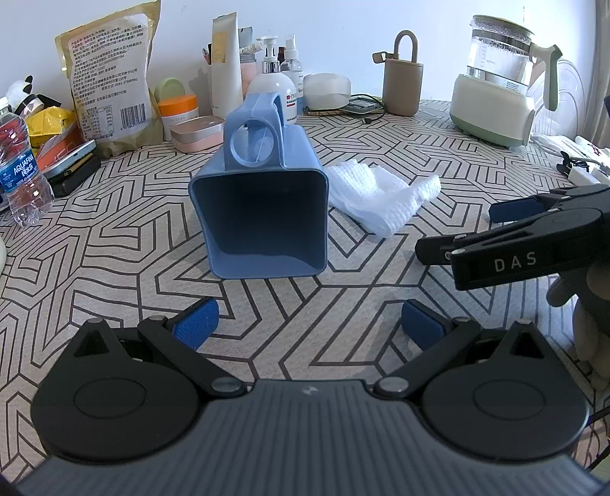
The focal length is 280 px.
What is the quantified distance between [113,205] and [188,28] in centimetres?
36.7

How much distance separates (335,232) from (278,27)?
46.6 cm

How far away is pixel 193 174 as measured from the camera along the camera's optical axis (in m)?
0.281

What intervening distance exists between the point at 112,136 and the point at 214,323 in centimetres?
34.9

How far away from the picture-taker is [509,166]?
33.1 centimetres

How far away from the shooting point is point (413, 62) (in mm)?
414

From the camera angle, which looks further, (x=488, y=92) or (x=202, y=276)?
(x=488, y=92)

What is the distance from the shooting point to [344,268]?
0.178m

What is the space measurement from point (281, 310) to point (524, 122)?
48.1 centimetres

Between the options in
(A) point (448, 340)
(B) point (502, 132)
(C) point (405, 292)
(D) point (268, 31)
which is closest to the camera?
(A) point (448, 340)

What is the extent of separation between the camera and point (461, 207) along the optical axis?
0.783 ft

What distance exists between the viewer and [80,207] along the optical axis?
0.778 feet

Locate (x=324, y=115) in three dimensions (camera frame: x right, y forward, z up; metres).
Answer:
(0.028, 0.451, 0.207)

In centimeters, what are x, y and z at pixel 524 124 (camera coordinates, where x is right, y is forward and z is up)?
(36.2, 34.6, 19.0)

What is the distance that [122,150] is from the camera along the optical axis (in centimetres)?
34.1

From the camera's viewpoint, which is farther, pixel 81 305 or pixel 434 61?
pixel 434 61

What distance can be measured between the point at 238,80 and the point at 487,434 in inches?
16.27

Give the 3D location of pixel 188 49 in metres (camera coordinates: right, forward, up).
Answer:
(-0.213, 0.396, 0.338)

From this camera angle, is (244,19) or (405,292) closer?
(405,292)

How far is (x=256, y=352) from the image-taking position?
0.433 ft

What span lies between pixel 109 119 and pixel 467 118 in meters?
0.557

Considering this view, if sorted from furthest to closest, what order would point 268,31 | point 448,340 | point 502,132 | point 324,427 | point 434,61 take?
point 434,61
point 268,31
point 502,132
point 448,340
point 324,427

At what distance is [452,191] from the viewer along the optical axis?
261mm
